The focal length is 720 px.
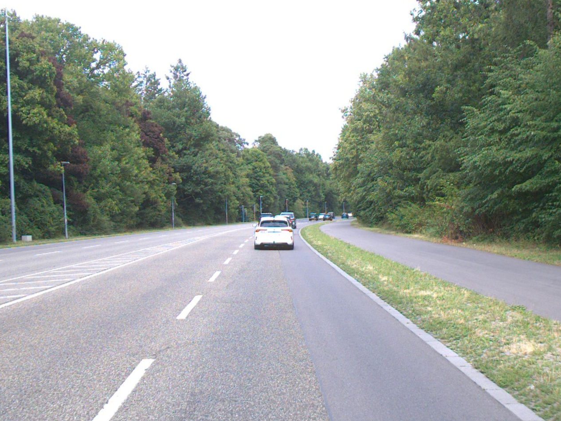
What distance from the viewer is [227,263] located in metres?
22.3

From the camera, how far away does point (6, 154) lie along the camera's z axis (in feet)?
159

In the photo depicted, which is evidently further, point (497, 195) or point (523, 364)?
point (497, 195)

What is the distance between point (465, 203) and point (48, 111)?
31657 millimetres

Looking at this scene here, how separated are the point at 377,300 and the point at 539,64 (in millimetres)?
13156

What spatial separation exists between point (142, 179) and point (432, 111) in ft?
107

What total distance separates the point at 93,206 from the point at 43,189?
8517 millimetres

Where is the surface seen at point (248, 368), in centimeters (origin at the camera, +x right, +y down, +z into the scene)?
(-32, 151, 716)

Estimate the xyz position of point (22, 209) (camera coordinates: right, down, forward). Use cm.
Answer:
(-1782, -7, 4973)

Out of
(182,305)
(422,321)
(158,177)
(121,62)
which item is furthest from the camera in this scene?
(158,177)

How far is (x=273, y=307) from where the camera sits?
1169 cm

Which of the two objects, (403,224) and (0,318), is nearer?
(0,318)

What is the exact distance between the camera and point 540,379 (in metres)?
6.62

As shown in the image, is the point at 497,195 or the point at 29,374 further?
the point at 497,195

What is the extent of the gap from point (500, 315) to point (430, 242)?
2162 cm

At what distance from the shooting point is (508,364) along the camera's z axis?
7286mm

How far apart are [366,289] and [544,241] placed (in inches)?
551

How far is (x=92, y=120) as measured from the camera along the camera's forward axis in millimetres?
79178

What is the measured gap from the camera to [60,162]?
196 feet

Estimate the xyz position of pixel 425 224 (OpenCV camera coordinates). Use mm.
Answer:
(8485, 772, 41819)

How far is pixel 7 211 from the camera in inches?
1758

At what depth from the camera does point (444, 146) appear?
4156cm

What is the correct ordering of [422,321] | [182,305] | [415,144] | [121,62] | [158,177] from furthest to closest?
[158,177] > [121,62] > [415,144] > [182,305] > [422,321]
